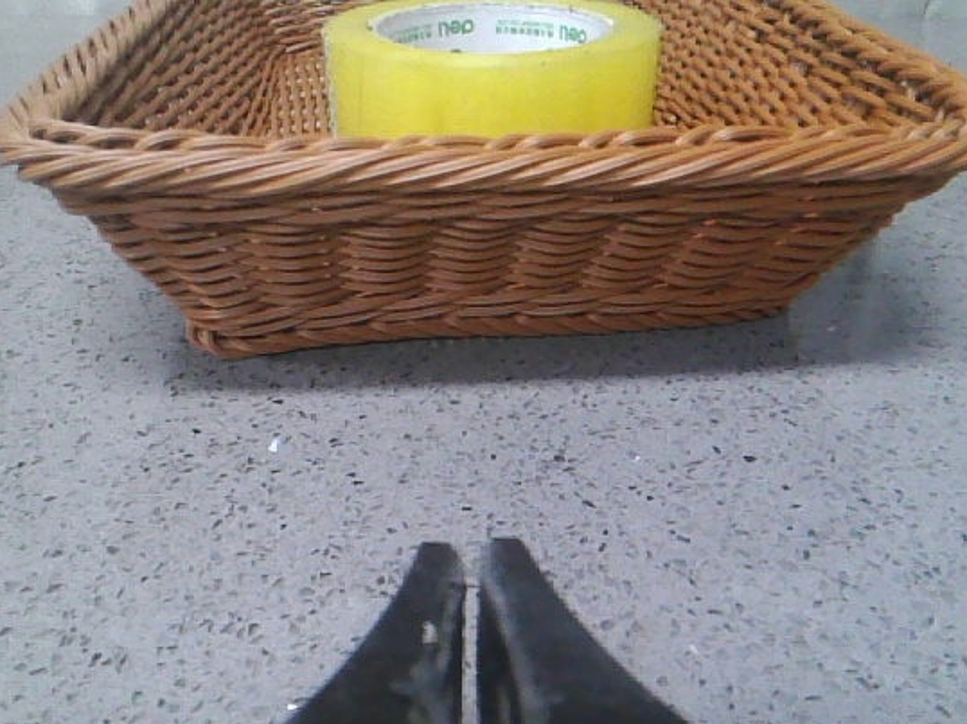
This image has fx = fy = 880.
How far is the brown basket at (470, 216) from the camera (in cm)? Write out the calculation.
Actual size ~ 20.4 cm
Opposite edges: (26, 178), (948, 178)
Size in the image = 948 - 26 = 922 px
Distance = focal length * actual size / size in the image = 880 * 20.4 / 922 = 19.5 cm
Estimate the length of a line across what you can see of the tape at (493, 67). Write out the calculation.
Actual size ~ 10.3 cm
Opposite edges: (328, 69), (656, 69)
Size in the image = 656 - 328 = 328 px
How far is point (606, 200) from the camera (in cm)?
20.2
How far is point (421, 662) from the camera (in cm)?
8.0
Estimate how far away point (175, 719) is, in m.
0.153
